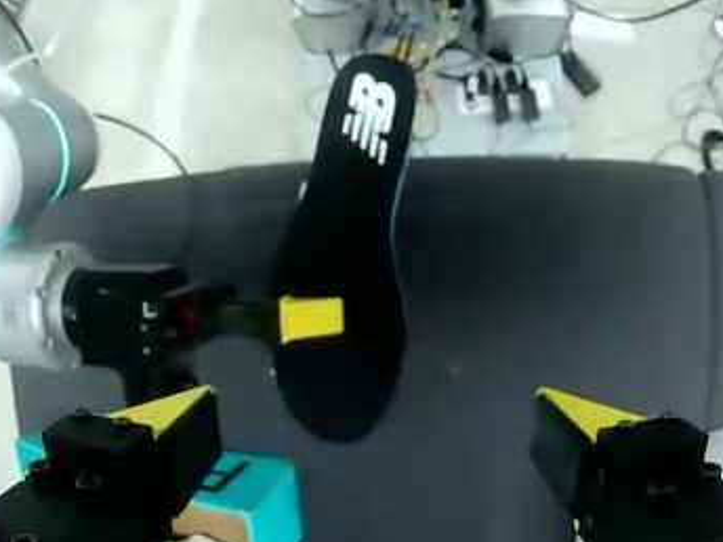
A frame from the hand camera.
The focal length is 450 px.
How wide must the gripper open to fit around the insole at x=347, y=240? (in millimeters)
About 72 millimeters, judging by the image.
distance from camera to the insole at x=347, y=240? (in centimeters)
Roughly 27.8 centimeters from the viewpoint.
